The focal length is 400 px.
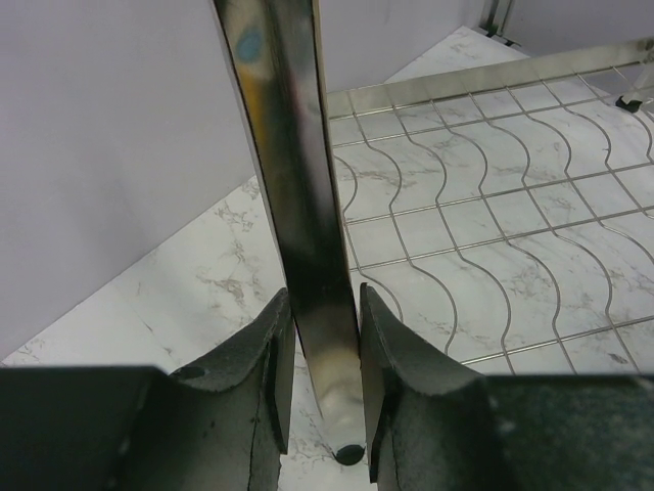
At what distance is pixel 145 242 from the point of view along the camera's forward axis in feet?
1.163

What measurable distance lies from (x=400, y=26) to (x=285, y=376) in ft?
1.437

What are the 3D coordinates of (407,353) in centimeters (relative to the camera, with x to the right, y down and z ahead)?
(1.6, 2.3, 8.5)

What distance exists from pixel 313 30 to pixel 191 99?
0.826ft

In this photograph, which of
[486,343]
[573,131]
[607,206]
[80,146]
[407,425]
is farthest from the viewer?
[573,131]

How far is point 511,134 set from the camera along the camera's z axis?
419 millimetres

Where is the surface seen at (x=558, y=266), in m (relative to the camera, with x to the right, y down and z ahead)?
(0.193, 0.016, 0.339)

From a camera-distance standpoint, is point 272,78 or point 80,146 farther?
point 80,146

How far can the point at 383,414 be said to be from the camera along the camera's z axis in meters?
0.077

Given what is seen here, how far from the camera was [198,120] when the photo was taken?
0.317 meters

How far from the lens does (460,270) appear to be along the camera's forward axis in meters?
0.341

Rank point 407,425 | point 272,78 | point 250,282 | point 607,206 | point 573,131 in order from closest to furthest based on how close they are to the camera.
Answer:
point 407,425
point 272,78
point 250,282
point 607,206
point 573,131

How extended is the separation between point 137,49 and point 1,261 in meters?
0.171

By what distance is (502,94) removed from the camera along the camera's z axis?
45.1 cm

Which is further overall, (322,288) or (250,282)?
(250,282)

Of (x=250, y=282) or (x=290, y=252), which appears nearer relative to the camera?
(x=290, y=252)

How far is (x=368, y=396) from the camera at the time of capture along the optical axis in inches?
4.29

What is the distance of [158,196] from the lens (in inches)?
13.17

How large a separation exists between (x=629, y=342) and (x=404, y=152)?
254 millimetres

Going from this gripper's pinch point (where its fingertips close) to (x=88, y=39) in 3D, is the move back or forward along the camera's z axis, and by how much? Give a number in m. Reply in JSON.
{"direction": "forward", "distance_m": 0.080}

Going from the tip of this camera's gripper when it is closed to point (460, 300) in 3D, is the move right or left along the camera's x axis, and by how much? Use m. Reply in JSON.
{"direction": "right", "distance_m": 0.106}

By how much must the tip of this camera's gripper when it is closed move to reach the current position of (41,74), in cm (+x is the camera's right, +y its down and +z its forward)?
(-16.3, -11.6, 7.4)

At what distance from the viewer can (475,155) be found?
15.99 inches

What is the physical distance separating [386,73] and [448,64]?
81 mm

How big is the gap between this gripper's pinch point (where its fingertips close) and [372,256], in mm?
207

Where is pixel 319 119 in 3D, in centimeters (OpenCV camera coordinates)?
(-0.3, -3.0, 9.2)

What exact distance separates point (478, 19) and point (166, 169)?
466 mm
